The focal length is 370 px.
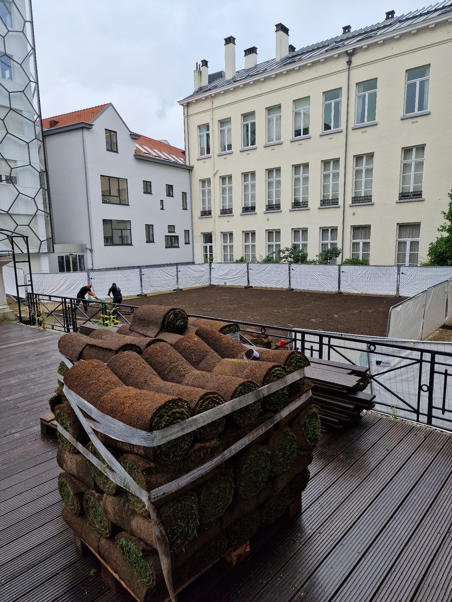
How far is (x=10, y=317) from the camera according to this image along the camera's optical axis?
444 inches

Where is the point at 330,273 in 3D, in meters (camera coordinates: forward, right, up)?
(21.41, 6.08, 1.62)

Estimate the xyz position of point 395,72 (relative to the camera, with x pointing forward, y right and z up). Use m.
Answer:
(21.91, 10.10, 13.61)

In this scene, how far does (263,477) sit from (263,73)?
29948mm

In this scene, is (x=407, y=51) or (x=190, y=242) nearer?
(x=407, y=51)

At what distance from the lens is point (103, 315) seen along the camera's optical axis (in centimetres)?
830

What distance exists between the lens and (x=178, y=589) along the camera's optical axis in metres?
1.99

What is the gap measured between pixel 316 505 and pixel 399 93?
84.3ft

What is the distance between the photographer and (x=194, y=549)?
2.04 metres

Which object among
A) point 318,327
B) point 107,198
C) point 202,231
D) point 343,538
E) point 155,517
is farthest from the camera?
point 202,231

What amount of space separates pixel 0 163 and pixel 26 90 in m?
5.04

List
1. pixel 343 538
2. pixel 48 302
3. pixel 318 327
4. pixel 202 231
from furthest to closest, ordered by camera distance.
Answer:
pixel 202 231, pixel 48 302, pixel 318 327, pixel 343 538

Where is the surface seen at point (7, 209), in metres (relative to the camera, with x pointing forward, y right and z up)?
(21.52, -12.78, 5.37)

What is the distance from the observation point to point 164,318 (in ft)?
11.3

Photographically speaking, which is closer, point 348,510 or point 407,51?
point 348,510

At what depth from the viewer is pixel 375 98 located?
23109 millimetres

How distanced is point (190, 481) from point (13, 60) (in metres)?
28.0

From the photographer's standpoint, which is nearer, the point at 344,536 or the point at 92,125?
the point at 344,536

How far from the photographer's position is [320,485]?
3229mm

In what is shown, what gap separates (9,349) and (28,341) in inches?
27.8

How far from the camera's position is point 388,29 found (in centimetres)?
2202

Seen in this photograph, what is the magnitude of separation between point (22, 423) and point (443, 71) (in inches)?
1020

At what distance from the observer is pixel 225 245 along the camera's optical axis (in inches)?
1244
